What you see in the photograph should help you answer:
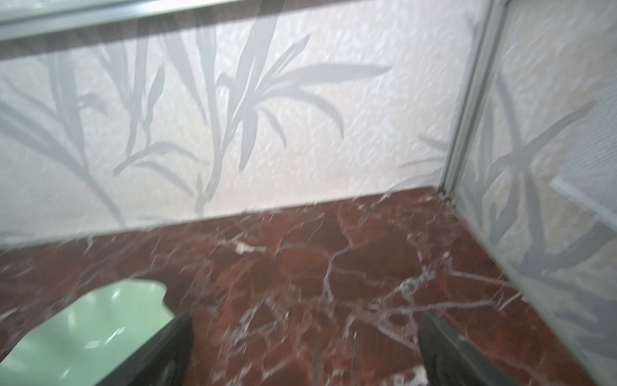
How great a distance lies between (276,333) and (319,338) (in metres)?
0.063

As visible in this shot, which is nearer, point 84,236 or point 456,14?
point 456,14

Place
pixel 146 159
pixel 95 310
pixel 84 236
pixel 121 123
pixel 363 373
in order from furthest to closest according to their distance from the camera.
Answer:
pixel 84 236 > pixel 146 159 > pixel 121 123 > pixel 95 310 > pixel 363 373

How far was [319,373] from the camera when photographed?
0.291 m

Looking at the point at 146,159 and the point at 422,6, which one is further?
the point at 146,159

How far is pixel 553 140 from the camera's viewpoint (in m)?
0.331

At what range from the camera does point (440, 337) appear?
8.0 cm

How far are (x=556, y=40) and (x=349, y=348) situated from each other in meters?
0.470

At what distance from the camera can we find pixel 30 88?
0.399 metres

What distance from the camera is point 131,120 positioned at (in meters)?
0.443

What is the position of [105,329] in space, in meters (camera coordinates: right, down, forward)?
(-0.310, 0.195, 0.343)

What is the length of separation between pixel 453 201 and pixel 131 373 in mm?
623

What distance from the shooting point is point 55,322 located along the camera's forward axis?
32.0 cm

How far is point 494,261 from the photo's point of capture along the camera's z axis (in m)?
0.377

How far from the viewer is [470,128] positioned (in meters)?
0.459

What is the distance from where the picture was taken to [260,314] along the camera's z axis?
0.357 metres

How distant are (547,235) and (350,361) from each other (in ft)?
1.117

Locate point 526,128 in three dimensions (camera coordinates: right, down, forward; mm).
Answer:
(339, -94, 365)

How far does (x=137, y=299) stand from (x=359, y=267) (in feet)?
1.162

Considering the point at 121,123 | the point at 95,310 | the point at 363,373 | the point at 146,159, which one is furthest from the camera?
the point at 146,159

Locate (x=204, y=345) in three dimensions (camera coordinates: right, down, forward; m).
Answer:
(-0.152, 0.207, 0.330)

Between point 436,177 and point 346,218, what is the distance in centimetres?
24.2
